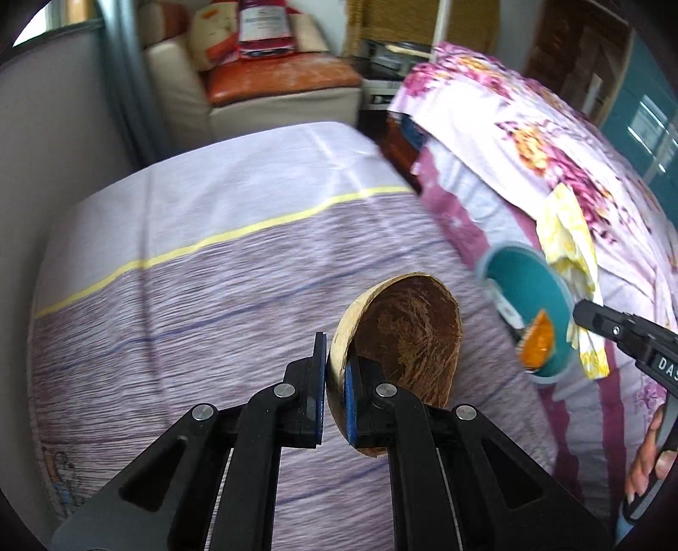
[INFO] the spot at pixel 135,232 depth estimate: 25 cm
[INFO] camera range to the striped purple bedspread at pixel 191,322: 20 cm
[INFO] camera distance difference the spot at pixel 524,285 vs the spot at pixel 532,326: 9 cm
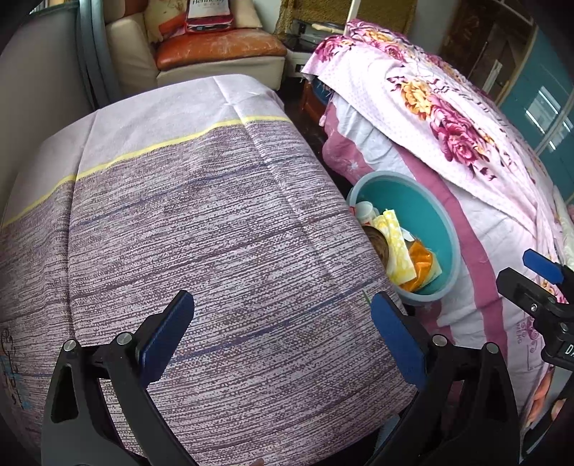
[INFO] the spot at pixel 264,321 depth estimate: 17 cm
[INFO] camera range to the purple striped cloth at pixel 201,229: 20 cm
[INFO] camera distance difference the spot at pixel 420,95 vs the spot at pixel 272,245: 15 cm
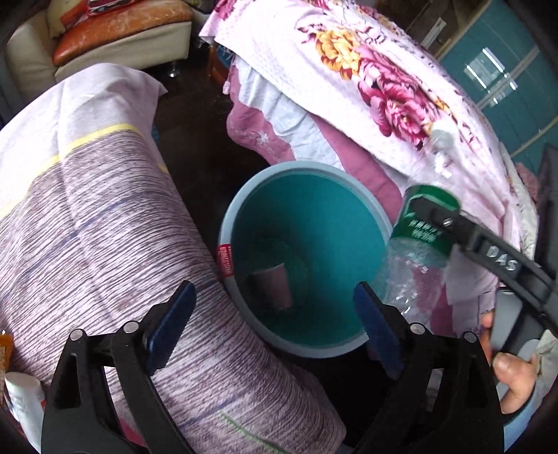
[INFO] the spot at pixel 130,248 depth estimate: 12 cm
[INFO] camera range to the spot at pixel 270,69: 33 cm
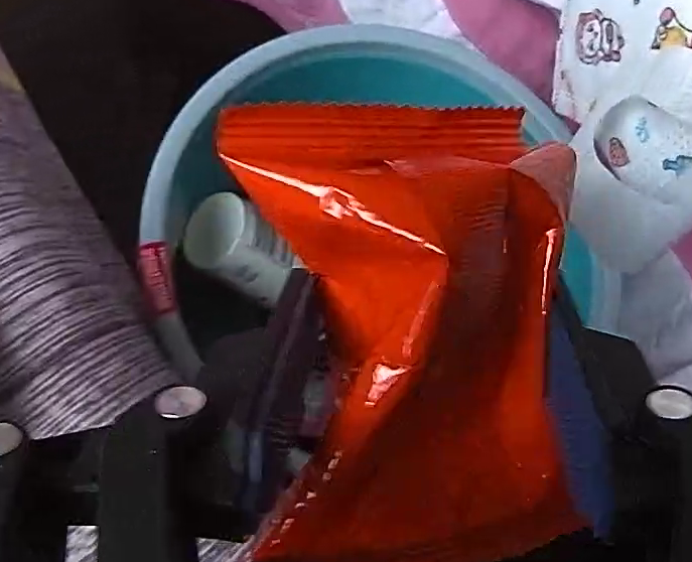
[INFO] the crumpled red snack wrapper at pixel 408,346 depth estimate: 9 cm
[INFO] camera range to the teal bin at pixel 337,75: 32 cm
